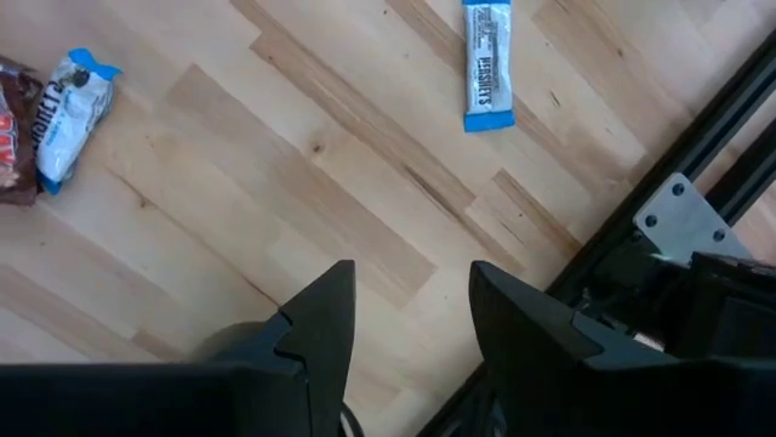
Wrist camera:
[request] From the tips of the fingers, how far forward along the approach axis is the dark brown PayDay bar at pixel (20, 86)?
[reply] 0.133 m
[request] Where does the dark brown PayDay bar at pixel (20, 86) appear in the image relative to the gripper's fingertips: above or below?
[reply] Above
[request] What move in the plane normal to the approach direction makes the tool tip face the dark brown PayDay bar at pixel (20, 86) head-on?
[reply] Left: 0.215 m and up: 0.046 m
